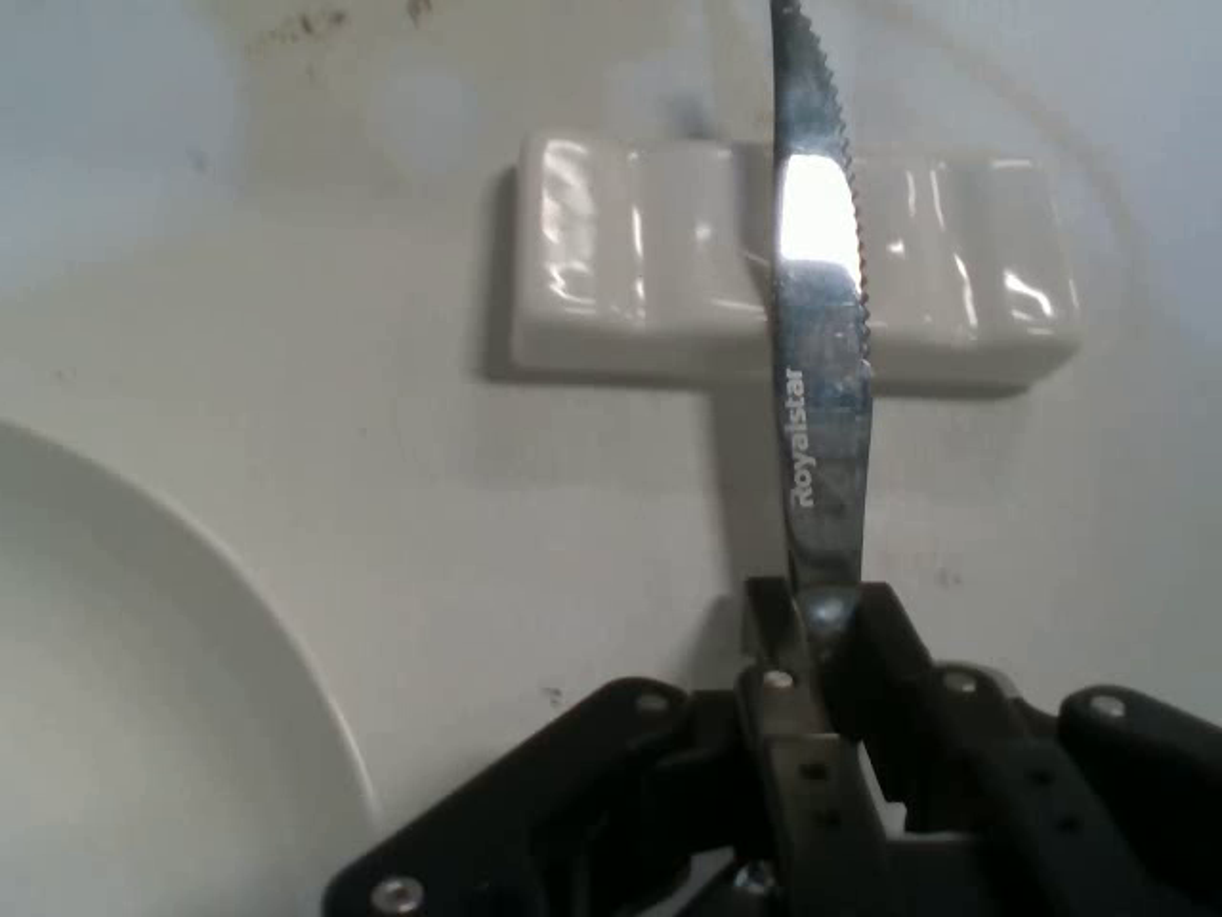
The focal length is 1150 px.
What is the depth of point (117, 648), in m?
0.181
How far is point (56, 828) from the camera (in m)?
0.180
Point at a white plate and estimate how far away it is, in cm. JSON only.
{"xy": [136, 688], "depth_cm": 18.2}
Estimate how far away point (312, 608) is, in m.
0.200
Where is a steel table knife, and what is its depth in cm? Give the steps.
Location: (816, 365)
Edge pixels: (771, 303), (866, 297)
Span in pixels = sqrt((866 - 771)^2 + (303 - 297)^2) = 95 px
Real span ≈ 1.7 cm
Distance = focal length * real span / span in pixels = 1150 * 1.7 / 95 = 20.6 cm
